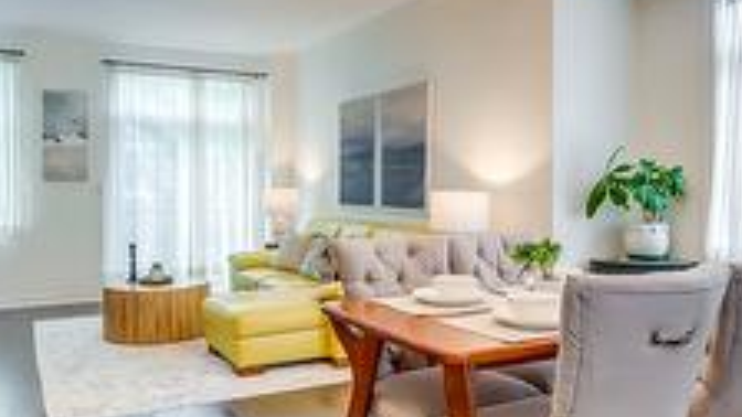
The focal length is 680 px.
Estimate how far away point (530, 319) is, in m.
1.957
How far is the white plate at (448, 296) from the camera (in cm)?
233.2
